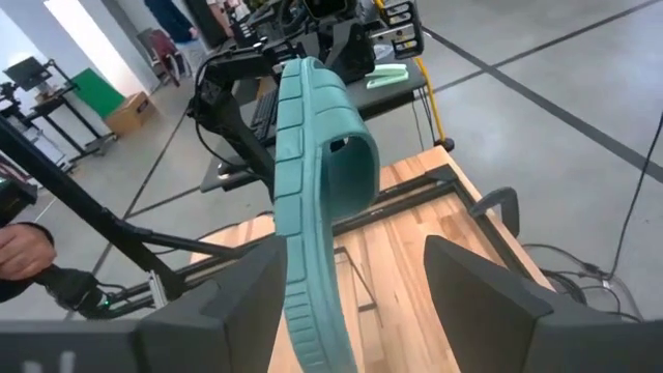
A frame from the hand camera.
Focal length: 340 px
Judging from the image, how far is the point at [439, 34] from the point at [633, 226], in feet? Use a full sentence. The real-world distance between the point at [439, 34] and the point at [633, 226] is approximately 10.1 feet.
What distance separates the point at [551, 55] from the camera, in feet? Use a full sentence. From the look of it, the point at [551, 55] is 8.7 feet from the camera.
In this picture, how far from the camera is the point at [154, 158], in feet? Use a full sentence. The point at [154, 158] is at a depth of 14.0 feet.
Between the point at [439, 34] and the point at [633, 226], which is further from where the shot was taken? Use a full sentence. In terms of distance to the camera, between the point at [633, 226] and the point at [439, 34] the larger belongs to the point at [439, 34].
How far back from the lens is the point at [78, 143], in feet? Use a full sentence. The point at [78, 143] has a depth from the camera of 17.3 feet.
What's the depth of the point at [92, 260] in this frame, in feet? Use a full sentence. The distance between the lens and the point at [92, 260] is 9.5 feet.
How far is the point at [457, 115] from me, looking through this camera, in feet? Use a full sentence. The point at [457, 115] is at a depth of 8.3 feet.
How far is the point at [154, 158] away from the point at [551, 55], in feet? Use a full sentence. The distance of the point at [154, 158] from the point at [551, 55] is about 14.3 feet.
